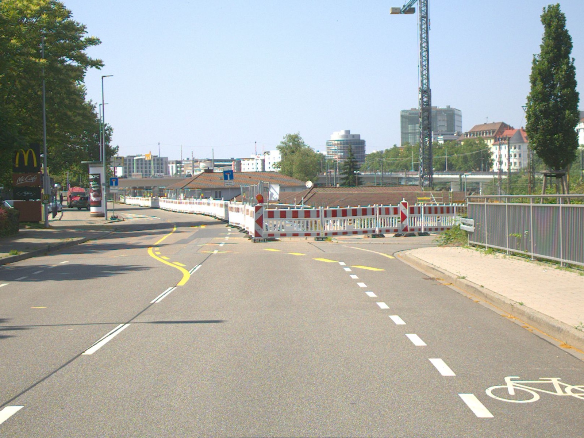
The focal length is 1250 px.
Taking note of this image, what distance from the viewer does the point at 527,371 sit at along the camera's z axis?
35.7 feet

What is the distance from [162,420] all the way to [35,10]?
59107mm

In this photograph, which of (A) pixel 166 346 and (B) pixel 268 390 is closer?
(B) pixel 268 390

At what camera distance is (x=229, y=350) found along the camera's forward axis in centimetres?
1222

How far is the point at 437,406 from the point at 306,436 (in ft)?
5.04

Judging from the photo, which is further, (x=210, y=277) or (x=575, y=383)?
(x=210, y=277)

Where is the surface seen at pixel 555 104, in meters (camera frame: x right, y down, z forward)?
(6.66, -2.87, 31.55)

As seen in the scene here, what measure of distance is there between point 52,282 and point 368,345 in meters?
11.8

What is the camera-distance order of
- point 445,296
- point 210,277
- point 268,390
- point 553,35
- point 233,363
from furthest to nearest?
point 553,35
point 210,277
point 445,296
point 233,363
point 268,390

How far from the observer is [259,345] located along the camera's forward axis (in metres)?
12.8

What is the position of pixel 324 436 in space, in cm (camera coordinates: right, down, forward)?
(20, 137, 796)

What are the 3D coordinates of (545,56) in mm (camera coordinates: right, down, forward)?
(6536, -4171, 32201)

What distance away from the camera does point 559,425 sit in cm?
840

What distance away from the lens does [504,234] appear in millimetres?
29064

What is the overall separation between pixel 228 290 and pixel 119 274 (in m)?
4.99

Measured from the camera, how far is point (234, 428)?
8235 mm

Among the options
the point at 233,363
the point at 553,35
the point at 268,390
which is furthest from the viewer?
the point at 553,35

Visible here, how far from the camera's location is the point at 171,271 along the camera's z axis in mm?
25413

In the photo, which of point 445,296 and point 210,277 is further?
point 210,277

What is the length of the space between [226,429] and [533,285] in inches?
448

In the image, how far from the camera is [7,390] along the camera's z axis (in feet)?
32.6

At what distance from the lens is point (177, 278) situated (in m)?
23.5

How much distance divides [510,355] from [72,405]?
4595 mm
